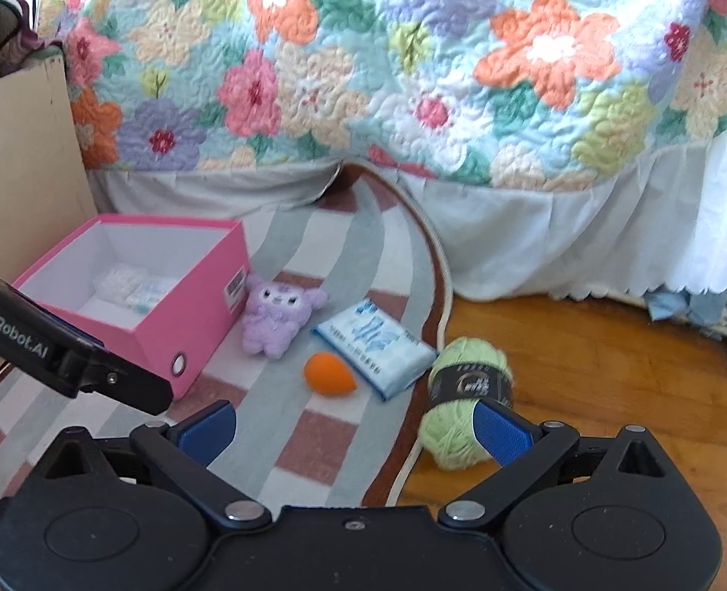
[INFO] range to point (465, 487): 287 mm
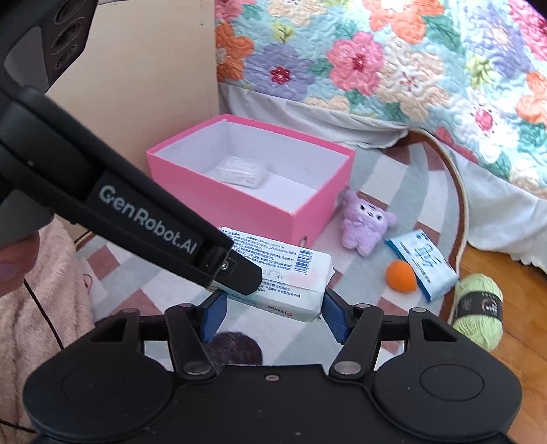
[INFO] range to point (158, 64): 349 mm
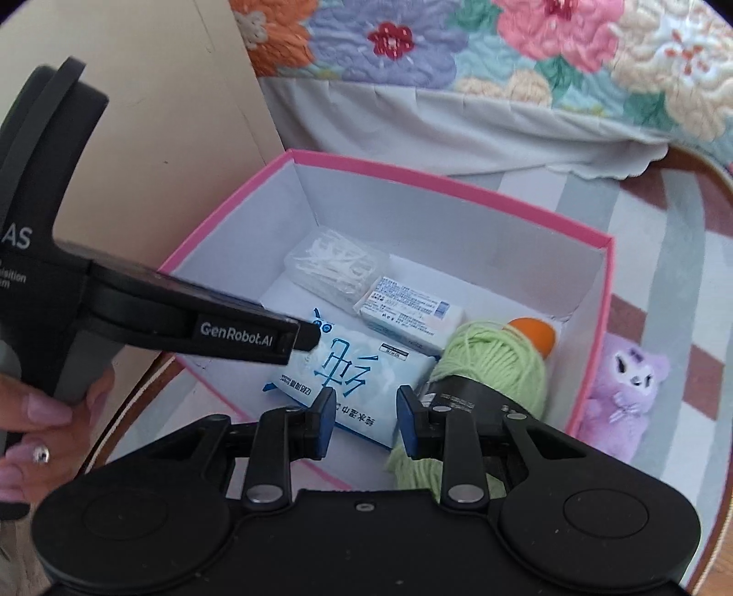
[INFO] range to point (407, 124): 339 mm
